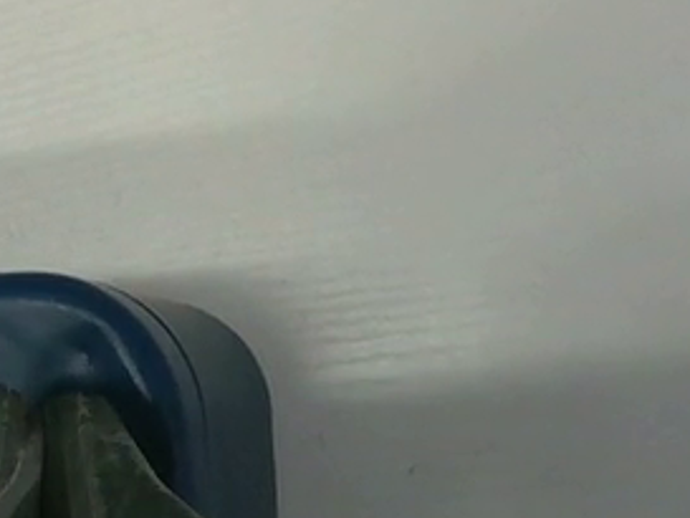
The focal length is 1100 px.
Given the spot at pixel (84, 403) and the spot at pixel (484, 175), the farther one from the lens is the spot at pixel (484, 175).
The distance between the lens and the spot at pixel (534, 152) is 0.21 m.
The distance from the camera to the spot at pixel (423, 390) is 0.21 m.
